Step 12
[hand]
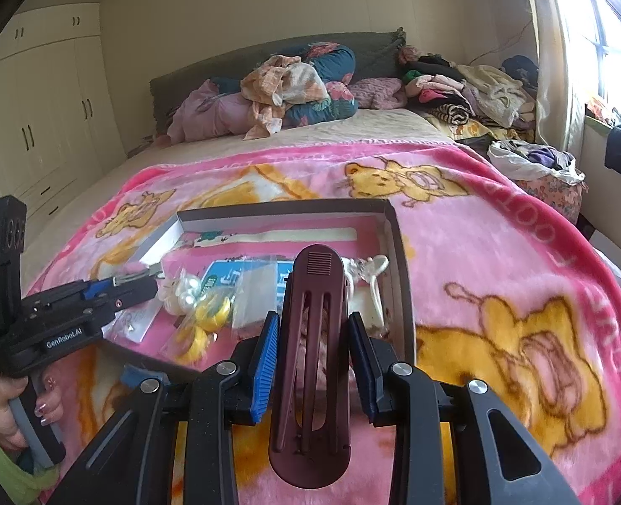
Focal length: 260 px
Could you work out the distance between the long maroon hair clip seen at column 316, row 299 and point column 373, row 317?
It comes to 2.3 inches.
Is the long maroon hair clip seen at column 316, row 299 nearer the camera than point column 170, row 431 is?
no
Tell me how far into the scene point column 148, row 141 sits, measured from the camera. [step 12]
Somewhere near 83.9 inches.
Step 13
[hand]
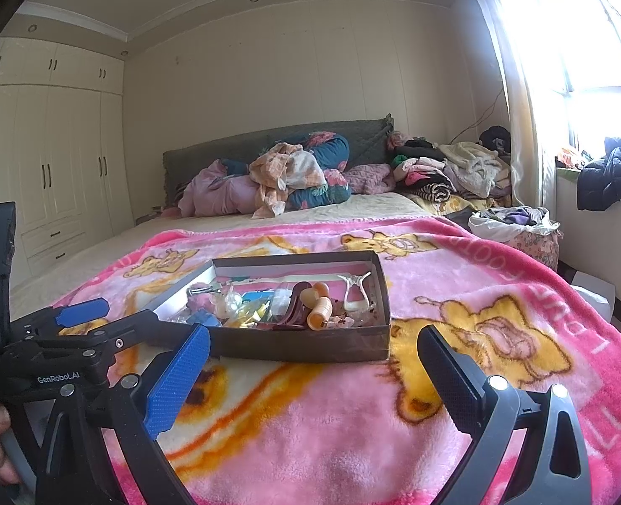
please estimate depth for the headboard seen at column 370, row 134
Roughly 76.3 inches from the viewpoint.
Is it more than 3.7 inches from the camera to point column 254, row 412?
yes
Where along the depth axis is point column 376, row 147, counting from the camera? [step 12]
Looks like 23.1 inches.
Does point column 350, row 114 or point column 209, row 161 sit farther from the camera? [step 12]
It would be point column 350, row 114.
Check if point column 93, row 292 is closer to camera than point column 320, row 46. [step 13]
yes
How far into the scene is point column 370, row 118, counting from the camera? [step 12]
Depth: 41.3 inches.
